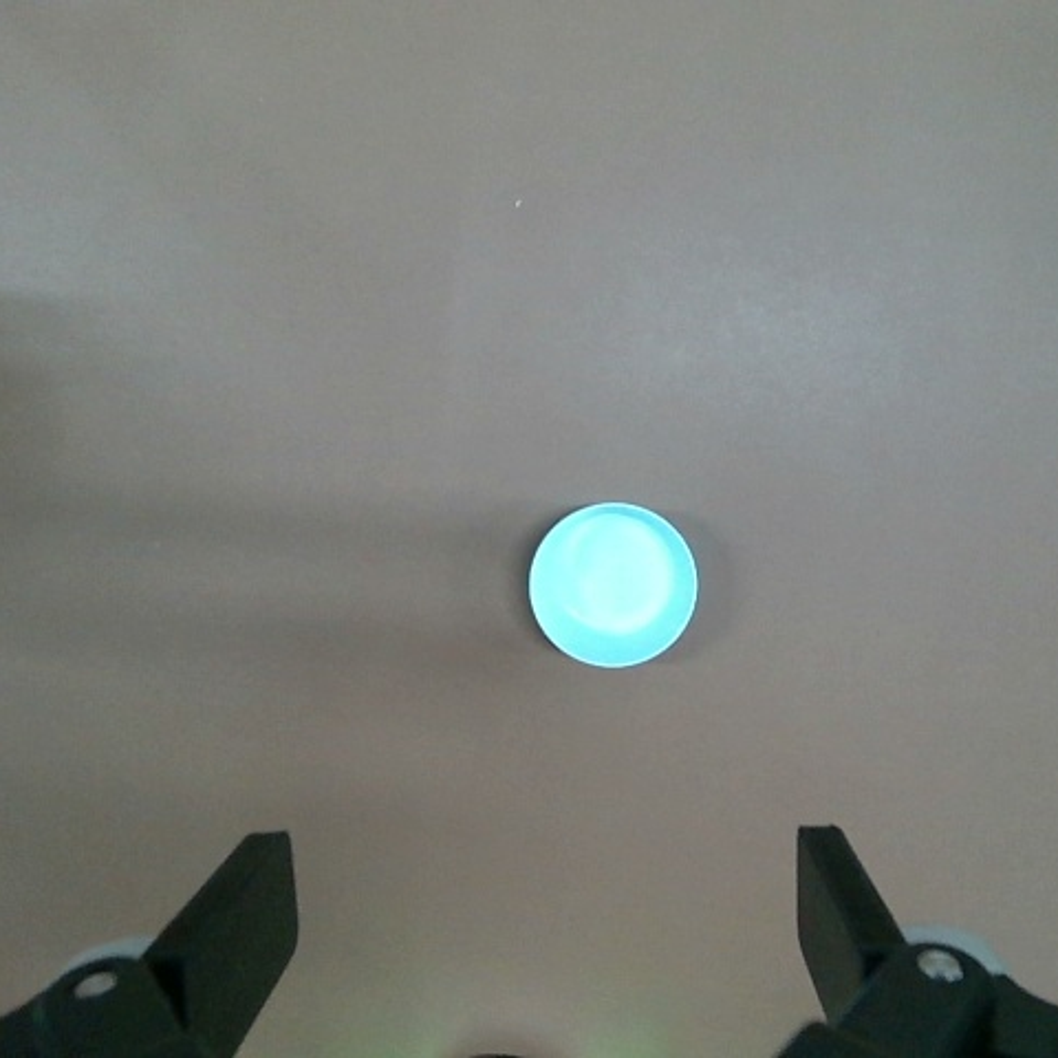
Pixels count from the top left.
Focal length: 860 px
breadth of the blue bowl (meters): 0.12
